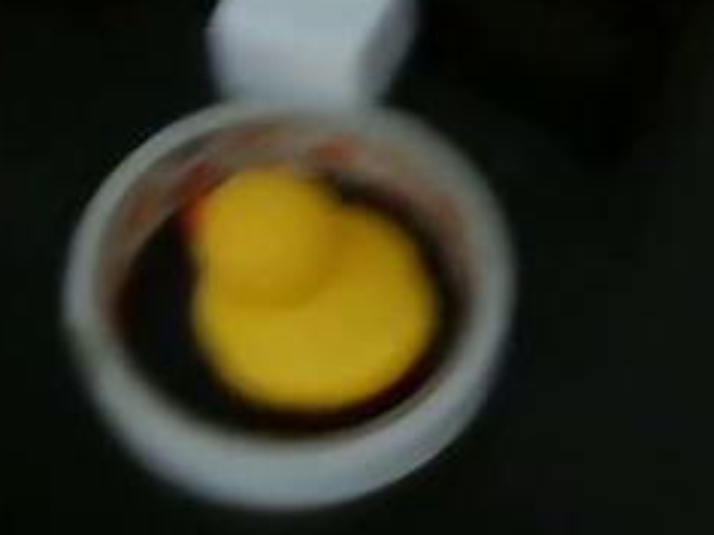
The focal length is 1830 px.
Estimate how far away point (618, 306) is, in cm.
40.4
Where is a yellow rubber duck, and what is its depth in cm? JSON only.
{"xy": [313, 309], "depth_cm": 38.0}
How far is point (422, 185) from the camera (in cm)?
40.5
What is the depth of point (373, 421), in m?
0.379
